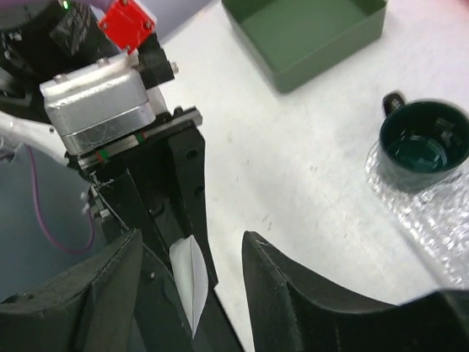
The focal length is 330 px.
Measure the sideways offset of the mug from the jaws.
28.9 centimetres to the right

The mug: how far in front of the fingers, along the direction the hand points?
24.4 centimetres

